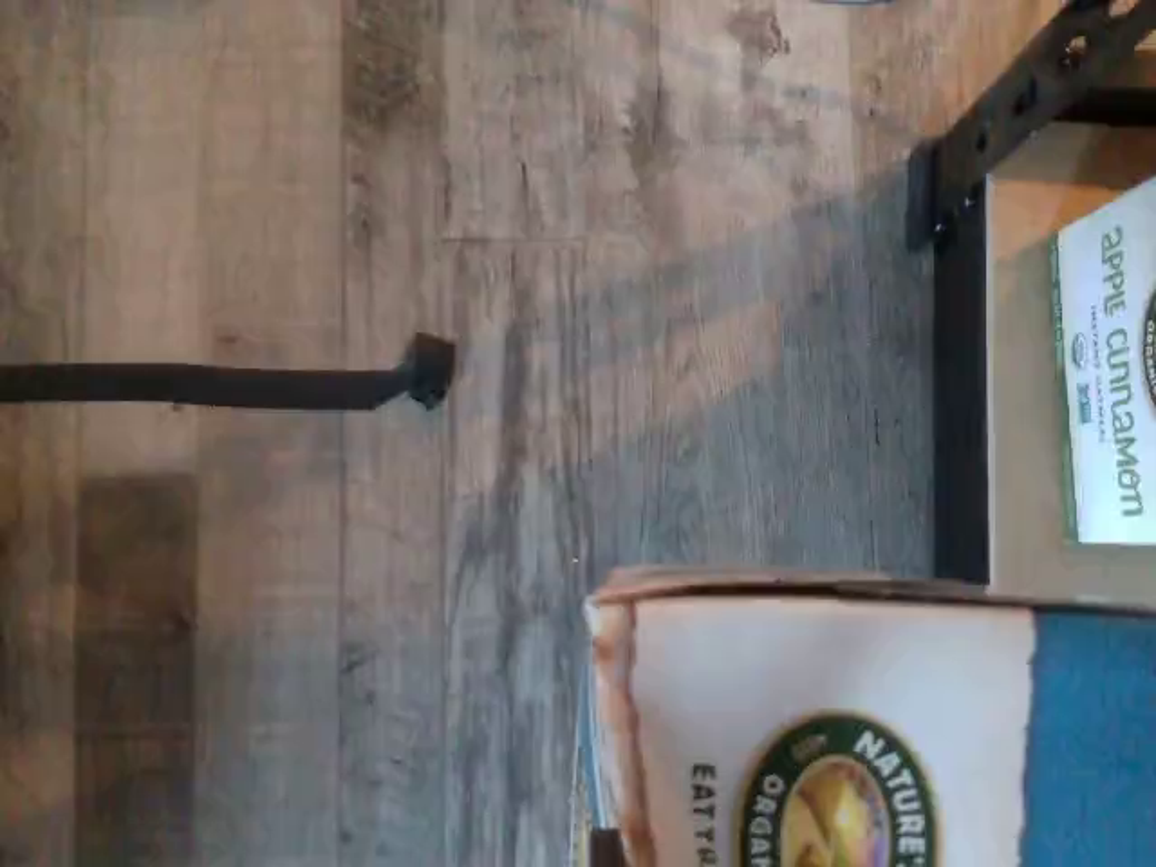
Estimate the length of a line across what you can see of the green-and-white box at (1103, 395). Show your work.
True size: about 12.2 cm
Endpoints: (1103, 208), (1103, 542)
Size in the image = 542 - 208 = 334 px
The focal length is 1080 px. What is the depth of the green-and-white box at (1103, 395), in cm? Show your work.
Distance from the camera = focal length * true size / size in the image = 1080 * 12.2 / 334 = 39.4 cm
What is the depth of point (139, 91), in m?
0.528
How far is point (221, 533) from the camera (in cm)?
50.8
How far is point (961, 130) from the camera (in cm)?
46.3
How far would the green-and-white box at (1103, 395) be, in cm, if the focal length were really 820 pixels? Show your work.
Distance from the camera = focal length * true size / size in the image = 820 * 12.2 / 334 = 30.0 cm
